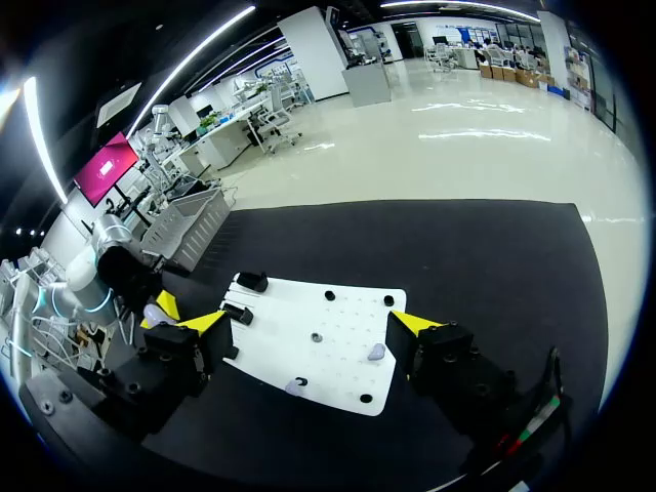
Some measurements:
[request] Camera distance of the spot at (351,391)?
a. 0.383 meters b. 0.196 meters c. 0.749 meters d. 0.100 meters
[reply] b
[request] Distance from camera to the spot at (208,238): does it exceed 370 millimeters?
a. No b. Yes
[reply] b
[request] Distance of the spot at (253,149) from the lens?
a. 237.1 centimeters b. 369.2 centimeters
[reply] b
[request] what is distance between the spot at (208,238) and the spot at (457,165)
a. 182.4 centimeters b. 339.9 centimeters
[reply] a
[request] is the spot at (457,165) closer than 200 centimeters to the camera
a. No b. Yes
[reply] b
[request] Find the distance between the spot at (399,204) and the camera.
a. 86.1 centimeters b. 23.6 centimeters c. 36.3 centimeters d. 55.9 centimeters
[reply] c
